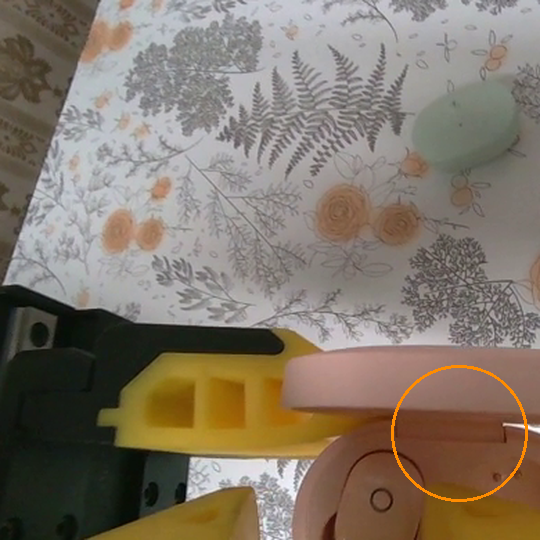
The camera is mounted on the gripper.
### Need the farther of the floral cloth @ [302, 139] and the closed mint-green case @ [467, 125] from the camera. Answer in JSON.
{"estimate": "floral cloth"}

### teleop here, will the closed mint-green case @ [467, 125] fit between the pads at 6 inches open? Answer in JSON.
{"estimate": true}

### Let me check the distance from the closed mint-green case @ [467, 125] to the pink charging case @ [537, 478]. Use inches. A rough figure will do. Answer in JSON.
{"estimate_in": 9}

